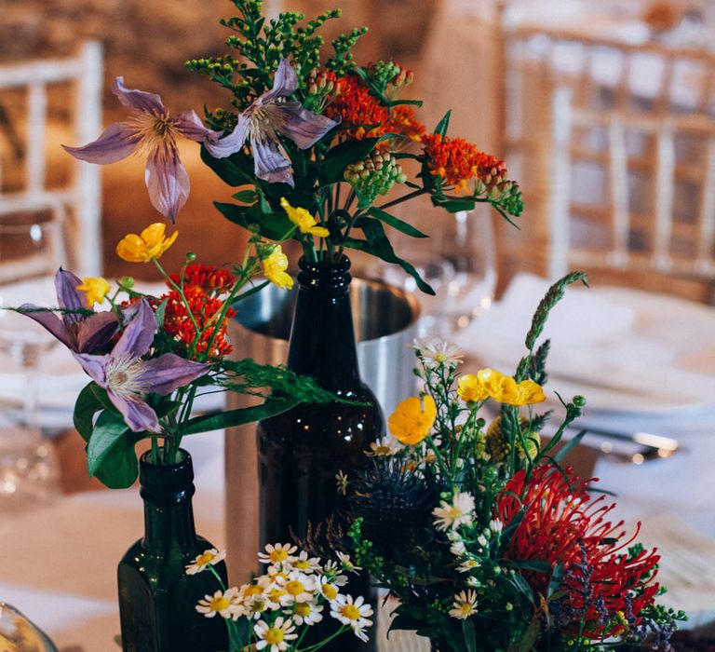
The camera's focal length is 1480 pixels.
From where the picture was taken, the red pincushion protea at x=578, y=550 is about 727 mm away.
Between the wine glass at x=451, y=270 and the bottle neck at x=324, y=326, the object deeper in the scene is the wine glass.
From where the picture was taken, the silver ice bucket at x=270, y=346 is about 893 mm away.
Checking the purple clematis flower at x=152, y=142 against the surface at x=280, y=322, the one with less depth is the purple clematis flower at x=152, y=142.
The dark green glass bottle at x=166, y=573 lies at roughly 781 mm from the camera.
